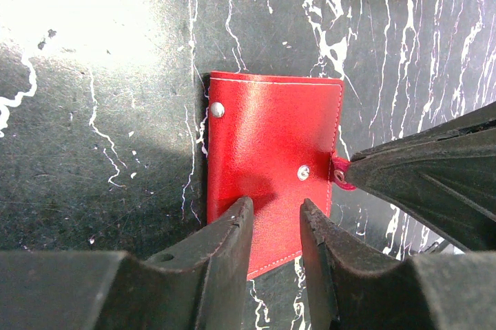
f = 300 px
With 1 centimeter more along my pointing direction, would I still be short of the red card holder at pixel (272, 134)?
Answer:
Yes.
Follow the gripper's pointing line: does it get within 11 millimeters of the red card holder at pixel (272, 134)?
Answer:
No.
